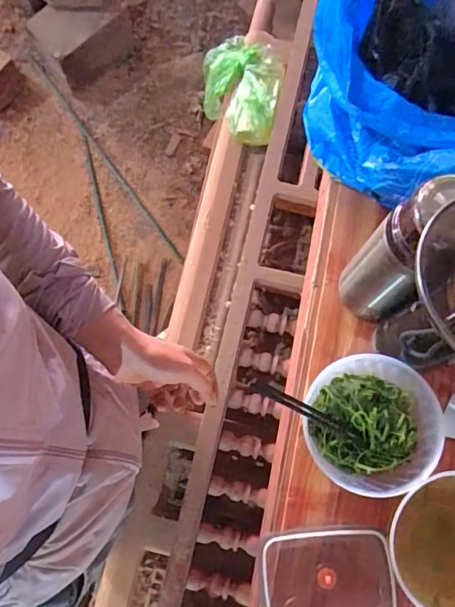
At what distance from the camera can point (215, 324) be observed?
933 mm

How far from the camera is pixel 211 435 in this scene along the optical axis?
825mm

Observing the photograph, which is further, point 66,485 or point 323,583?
point 323,583

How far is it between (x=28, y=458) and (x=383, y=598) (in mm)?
555

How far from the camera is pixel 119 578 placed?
0.767 meters

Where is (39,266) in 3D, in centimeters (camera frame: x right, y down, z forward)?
(-17.4, -3.3, 42.2)

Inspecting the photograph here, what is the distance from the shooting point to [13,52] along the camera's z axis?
164.8 centimetres

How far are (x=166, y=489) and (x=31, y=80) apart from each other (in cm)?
147.2

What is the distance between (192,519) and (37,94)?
1.503m

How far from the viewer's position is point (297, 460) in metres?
0.653

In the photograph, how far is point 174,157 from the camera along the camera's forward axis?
1615 millimetres

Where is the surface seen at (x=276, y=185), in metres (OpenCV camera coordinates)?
(0.099, -0.239, 0.987)

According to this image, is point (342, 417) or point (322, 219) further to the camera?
point (322, 219)

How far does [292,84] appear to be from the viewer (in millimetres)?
1103

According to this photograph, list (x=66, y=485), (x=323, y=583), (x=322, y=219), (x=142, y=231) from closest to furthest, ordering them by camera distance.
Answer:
(x=66, y=485), (x=323, y=583), (x=322, y=219), (x=142, y=231)

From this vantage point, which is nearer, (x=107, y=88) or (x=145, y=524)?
(x=145, y=524)

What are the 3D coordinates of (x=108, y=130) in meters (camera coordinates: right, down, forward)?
(-0.403, -0.571, 1.588)

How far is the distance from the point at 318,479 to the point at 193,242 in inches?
21.99

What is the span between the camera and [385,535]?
0.607 meters

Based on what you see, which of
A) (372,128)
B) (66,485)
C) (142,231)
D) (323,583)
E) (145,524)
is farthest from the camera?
(142,231)

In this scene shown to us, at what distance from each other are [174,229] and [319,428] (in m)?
1.032

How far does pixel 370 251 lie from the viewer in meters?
0.644

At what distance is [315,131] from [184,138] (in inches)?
37.60
